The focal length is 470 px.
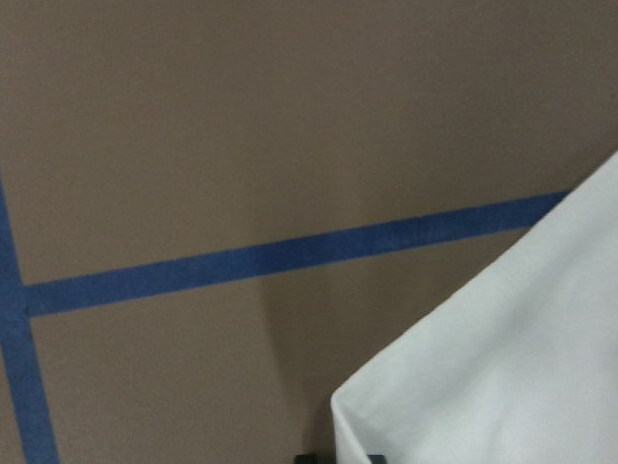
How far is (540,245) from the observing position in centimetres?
15.6

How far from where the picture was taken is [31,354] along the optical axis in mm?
143

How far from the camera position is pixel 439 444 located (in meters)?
0.156

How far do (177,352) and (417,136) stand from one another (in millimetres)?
104

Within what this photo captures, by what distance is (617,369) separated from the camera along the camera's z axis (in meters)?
0.162

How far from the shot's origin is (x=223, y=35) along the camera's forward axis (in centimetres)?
14.4

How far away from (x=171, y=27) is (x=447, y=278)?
119mm

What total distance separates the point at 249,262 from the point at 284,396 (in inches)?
1.80

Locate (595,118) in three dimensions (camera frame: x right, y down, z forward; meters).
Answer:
(0.098, -0.039, 0.159)

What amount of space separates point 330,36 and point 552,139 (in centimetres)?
8.2

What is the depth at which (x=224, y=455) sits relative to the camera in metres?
0.151

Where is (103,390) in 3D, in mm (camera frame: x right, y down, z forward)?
(-65, 50, 146)

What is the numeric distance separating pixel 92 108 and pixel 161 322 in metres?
0.069

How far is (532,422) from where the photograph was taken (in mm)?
160

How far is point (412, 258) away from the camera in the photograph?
0.155 metres

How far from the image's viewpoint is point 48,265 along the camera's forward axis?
0.466 feet

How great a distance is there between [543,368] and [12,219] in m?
0.178

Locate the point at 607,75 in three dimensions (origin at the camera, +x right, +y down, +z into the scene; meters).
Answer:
(0.102, -0.054, 0.158)
